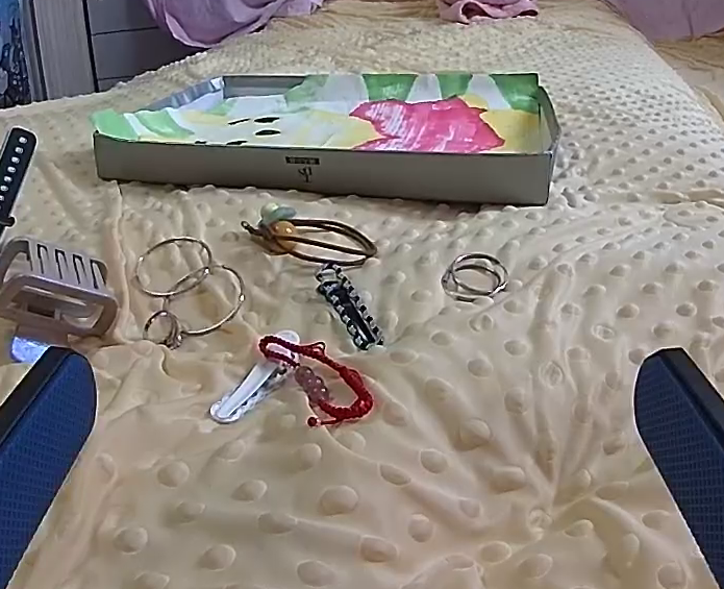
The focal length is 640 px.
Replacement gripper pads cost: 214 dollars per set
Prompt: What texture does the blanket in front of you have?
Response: It is covered in raised, rounded dots.

Prompt: Which is the far one, the point at (83, 486) or the point at (222, 160)? Answer in a sentence.
Response: The point at (222, 160) is farther.

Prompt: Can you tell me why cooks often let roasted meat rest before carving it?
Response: Resting helps the meat hold on to more of its juices when it is cut.

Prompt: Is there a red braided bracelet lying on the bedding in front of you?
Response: Yes, a red braided bracelet is lying there.

Prompt: Please identify which of the shallow tray at pixel (324, 177) and the yellow dotted blanket at pixel (459, 563) is nearest the camera. Answer in a sentence.
Response: The yellow dotted blanket is closer to the camera.

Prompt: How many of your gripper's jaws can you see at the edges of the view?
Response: Two jaws are visible, one on each side.

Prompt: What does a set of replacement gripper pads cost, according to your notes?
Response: 214 dollars per set

Prompt: Can you tell how far the point at (595, 75) is from the camera? Tell me briefly.
Response: Around 72.0 cm.

